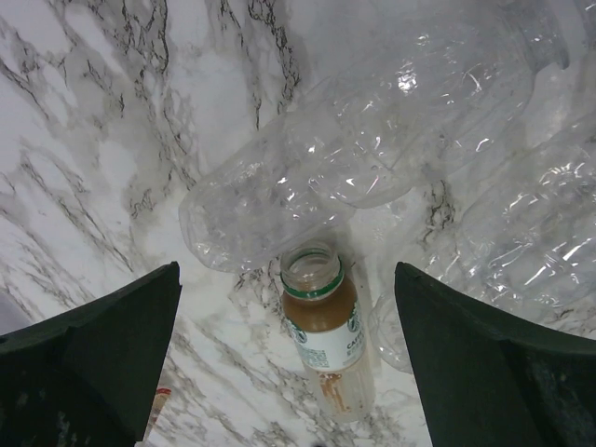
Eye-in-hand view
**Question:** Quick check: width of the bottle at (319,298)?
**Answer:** Measured across, the bottle at (319,298) comes to 5 cm.

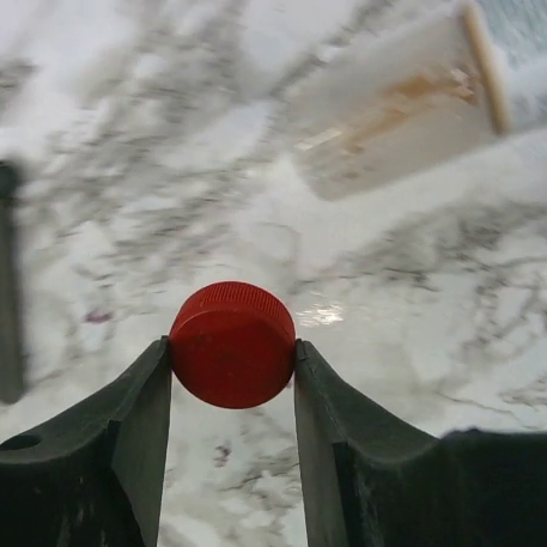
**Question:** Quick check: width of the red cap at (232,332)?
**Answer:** Measured across, the red cap at (232,332) comes to 4 cm.

